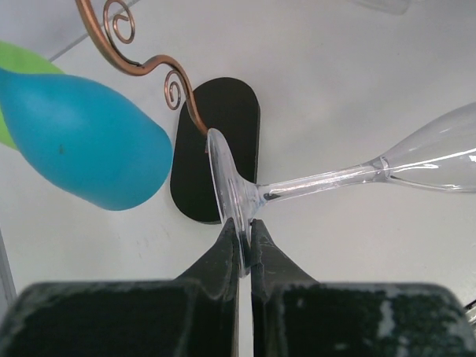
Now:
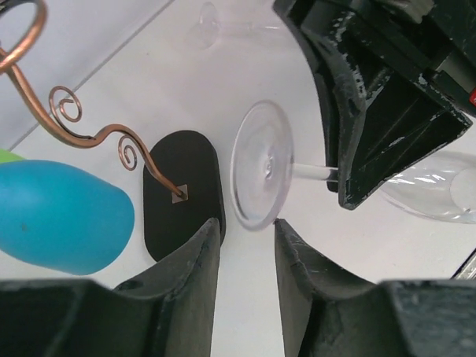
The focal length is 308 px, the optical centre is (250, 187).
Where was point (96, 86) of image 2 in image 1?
[145, 10]
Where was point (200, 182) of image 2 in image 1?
[238, 137]
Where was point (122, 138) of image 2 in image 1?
[170, 73]
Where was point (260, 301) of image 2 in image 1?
hidden
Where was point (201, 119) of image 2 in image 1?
[250, 69]
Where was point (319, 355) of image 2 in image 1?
on the gripper
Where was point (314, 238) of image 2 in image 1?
[345, 221]
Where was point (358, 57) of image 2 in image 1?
out of view
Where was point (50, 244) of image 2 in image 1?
[85, 172]
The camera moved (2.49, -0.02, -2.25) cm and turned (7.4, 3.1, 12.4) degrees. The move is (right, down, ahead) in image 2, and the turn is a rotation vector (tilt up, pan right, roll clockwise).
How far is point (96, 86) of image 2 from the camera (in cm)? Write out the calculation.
Same point in image 1: (145, 10)
Lens distortion: small
Corrected for the turn = (145, 10) rotated by (-7.4, -3.1, -12.4) degrees = (102, 83)
Disparity in x = 102 − 96 = 6 px, too small to triangulate
Depth ≈ 62.1 cm
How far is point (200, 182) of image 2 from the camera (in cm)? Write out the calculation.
Same point in image 1: (238, 137)
Lens distortion: small
Corrected for the turn = (238, 137) rotated by (-7.4, -3.1, -12.4) degrees = (215, 182)
Disparity in x = 215 − 200 = 15 px
Pixels from centre = 215 − 250 = -35 px
Depth = (focal length × move right − pixels from centre × move ahead) ÷ disparity = (308 × 2.49 − (-35) × (-2.25)) ÷ 15 = (766.92 − 78.75) ÷ 15 = 688.17 ÷ 15 = 45.9 cm
